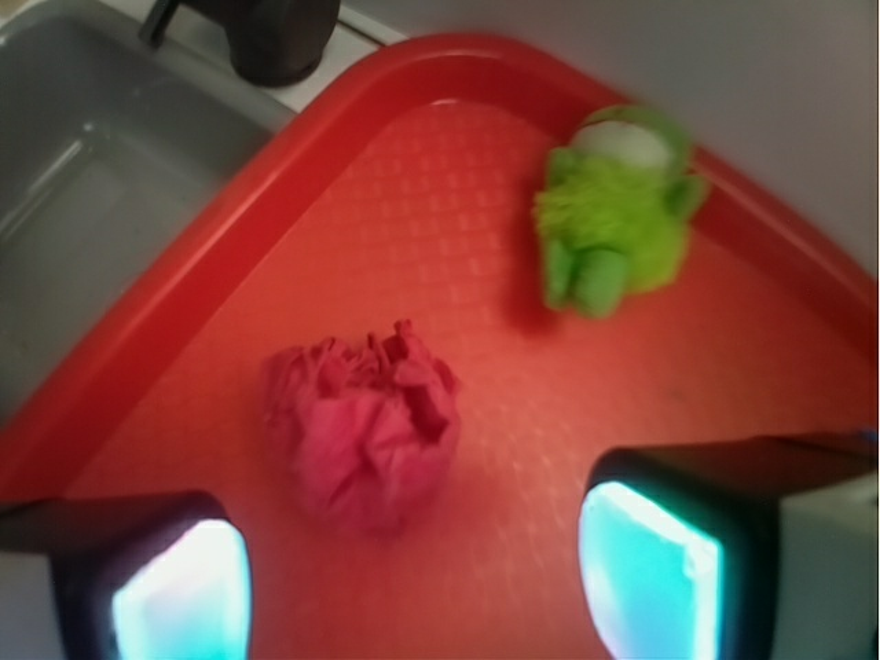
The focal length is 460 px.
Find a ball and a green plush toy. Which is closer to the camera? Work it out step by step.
Ball: at (365, 433), depth ≈ 8.7 cm
Green plush toy: at (615, 215), depth ≈ 11.8 cm
Comparison: 8.7 < 11.8
Closer to the camera: ball
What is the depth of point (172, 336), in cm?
12.2
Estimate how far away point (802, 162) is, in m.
0.133
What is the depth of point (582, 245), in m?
0.119
